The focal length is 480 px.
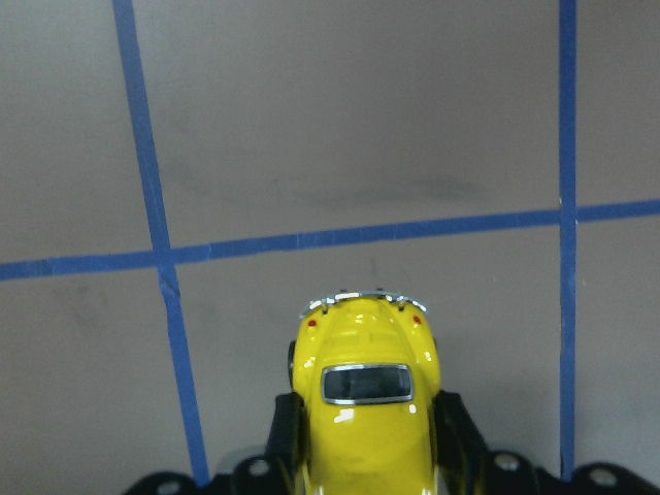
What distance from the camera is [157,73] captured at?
256 millimetres

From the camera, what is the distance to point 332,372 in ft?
0.466

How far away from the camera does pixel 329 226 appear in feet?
0.913

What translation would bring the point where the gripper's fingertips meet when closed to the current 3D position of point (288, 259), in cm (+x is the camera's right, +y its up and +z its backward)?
(-3.9, 5.1, -12.1)

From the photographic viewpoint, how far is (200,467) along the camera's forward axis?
30.1cm

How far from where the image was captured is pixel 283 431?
5.12 inches

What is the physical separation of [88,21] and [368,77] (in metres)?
0.151

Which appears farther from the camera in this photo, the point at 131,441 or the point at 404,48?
the point at 131,441

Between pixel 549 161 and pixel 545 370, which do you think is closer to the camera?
pixel 549 161

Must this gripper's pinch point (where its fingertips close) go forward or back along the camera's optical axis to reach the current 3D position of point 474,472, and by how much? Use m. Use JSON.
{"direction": "back", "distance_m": 0.044}

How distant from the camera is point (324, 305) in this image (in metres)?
0.159

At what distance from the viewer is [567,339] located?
0.303 metres

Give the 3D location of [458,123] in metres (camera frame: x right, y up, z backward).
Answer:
(0.070, 0.069, -0.273)

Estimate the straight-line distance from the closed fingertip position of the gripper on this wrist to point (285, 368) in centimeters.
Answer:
14.0

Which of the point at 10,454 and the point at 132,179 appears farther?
the point at 10,454

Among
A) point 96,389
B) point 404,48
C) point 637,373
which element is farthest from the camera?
point 637,373

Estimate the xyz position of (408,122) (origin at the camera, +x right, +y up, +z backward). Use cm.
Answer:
(4.1, 6.9, -27.0)

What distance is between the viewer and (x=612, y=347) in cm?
30.6

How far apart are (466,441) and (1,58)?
28.7cm

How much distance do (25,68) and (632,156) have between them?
346mm

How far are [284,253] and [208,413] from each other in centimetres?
11.1

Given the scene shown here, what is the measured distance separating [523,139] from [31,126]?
10.80 inches

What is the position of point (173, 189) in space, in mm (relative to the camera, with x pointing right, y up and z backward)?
(-91, 31, -268)

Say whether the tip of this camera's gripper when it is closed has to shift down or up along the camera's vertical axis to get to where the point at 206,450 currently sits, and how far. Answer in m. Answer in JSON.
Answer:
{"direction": "down", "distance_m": 0.069}

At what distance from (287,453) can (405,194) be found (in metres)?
0.186

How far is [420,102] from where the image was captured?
0.269 metres

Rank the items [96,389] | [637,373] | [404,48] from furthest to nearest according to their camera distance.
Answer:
[637,373] → [96,389] → [404,48]
